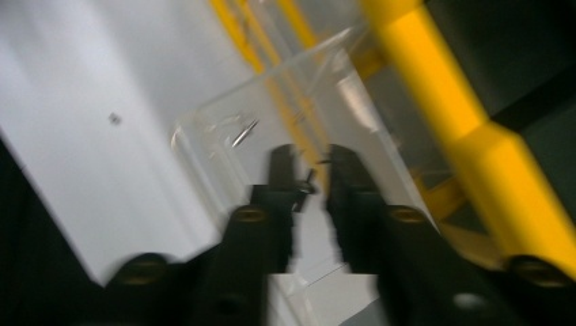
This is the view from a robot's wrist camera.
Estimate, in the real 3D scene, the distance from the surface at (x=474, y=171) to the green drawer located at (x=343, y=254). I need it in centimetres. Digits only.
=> Green drawer not found
Point to a screw, then give the depth in centimetres.
=> (x=114, y=118), 39.0 centimeters
What is the distance between the camera and the surface at (x=68, y=182)? I need it in centimetres. Digits only.
=> 38.1
